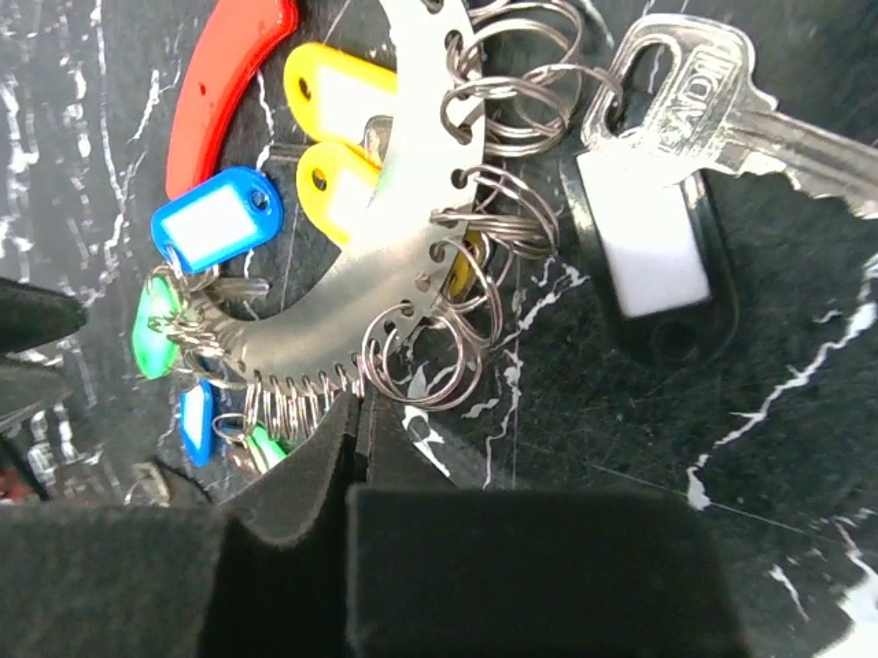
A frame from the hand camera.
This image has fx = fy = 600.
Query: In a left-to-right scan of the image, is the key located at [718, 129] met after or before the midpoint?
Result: after
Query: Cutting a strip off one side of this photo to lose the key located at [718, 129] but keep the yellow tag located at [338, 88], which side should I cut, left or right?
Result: right
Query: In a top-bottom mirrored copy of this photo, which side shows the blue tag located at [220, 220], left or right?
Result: left
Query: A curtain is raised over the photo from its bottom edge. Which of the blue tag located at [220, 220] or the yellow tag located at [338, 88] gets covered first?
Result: the blue tag
